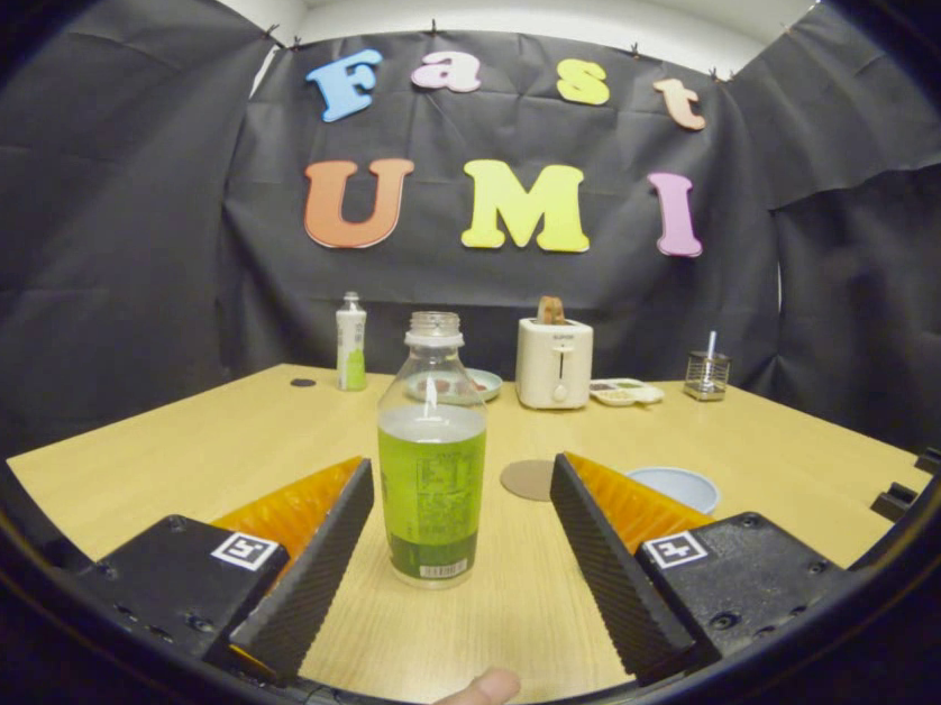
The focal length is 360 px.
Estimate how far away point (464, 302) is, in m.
0.901
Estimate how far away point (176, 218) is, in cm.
67.7
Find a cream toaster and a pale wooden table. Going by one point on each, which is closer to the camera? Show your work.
Cream toaster: pixel (554, 362), depth ≈ 59.5 cm
Pale wooden table: pixel (209, 446), depth ≈ 33.2 cm
Depths: 33.2 < 59.5
Closer to the camera: pale wooden table
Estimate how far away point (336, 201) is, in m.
0.905
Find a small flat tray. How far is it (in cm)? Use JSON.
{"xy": [626, 392], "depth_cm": 65.6}
